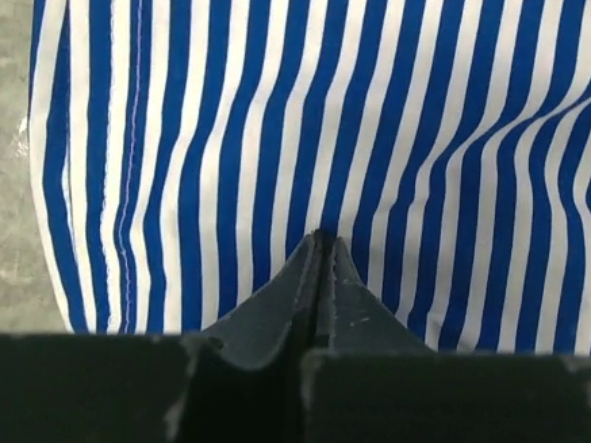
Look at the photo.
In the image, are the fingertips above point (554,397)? yes
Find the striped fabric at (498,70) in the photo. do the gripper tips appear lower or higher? lower
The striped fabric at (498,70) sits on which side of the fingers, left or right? right
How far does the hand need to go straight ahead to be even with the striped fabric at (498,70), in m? 0.034 m
